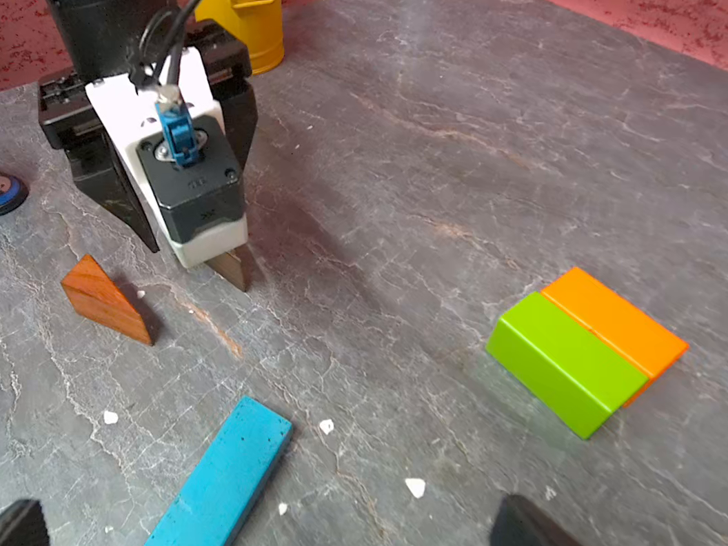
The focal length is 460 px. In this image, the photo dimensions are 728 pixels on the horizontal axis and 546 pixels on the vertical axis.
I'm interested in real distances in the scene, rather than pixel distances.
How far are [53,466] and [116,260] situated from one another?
0.440 feet

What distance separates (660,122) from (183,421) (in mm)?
438

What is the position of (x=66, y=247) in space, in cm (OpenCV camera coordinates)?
(-21.4, -1.7, 29.8)

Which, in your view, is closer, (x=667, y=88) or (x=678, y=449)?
(x=678, y=449)

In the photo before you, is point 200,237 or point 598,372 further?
point 598,372

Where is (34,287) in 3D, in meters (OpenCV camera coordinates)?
(-0.222, 0.009, 0.275)

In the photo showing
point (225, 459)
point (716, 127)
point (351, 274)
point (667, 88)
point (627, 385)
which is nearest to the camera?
point (225, 459)

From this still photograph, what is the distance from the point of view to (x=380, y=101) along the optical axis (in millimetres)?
447

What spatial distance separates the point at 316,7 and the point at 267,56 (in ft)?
0.54

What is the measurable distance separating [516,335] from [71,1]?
0.25 metres

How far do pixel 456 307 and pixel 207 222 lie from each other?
0.18m

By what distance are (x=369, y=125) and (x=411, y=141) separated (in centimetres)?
4.1

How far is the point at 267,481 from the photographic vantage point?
0.723 feet

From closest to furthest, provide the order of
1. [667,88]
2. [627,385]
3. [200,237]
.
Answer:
[200,237]
[627,385]
[667,88]

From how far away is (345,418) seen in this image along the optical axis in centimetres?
24.7

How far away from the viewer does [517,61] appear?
19.94 inches

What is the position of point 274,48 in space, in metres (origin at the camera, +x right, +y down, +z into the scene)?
(-0.094, -0.216, 0.468)

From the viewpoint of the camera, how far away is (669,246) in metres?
0.35

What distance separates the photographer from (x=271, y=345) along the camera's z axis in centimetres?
26.9

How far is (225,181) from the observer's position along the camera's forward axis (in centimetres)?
15.1

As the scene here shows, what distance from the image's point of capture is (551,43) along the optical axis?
53.6cm

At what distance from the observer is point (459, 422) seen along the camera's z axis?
25.4 centimetres
